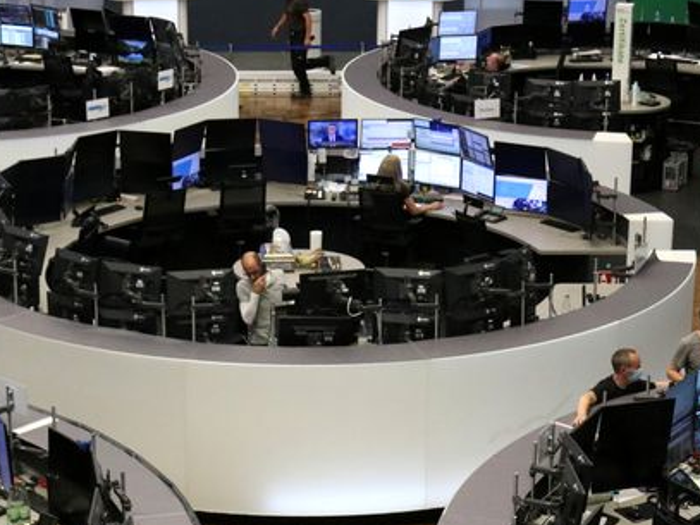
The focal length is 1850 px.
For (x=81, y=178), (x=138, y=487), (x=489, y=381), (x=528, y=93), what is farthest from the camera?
(x=528, y=93)

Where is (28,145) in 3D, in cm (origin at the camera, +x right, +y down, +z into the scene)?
(-272, -99, 1559)

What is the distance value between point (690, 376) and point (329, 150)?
5.49 m

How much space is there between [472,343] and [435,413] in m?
0.48

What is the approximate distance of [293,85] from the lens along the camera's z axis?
72.5 feet

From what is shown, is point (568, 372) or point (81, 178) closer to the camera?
point (568, 372)

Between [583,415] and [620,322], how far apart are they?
1.81m

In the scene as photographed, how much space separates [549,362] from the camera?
10.9m

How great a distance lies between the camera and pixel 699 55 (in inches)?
765

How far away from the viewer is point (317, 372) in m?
10.4

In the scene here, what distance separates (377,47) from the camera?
70.5 ft

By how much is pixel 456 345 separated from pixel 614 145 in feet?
16.1

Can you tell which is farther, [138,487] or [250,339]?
[250,339]

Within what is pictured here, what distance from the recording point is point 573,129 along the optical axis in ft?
53.6

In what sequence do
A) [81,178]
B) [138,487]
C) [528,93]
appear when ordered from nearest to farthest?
[138,487]
[81,178]
[528,93]

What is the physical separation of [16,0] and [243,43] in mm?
2877

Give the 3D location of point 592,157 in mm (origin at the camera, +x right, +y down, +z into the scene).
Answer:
(2001, -866, 15371)

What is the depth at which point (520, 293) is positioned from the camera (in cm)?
1119

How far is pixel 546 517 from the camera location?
8.74 m

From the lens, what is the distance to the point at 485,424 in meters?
10.8

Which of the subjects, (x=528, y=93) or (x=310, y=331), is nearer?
(x=310, y=331)

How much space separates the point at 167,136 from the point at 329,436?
13.9 feet

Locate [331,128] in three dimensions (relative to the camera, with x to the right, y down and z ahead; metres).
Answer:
(-0.15, -1.05, 14.48)
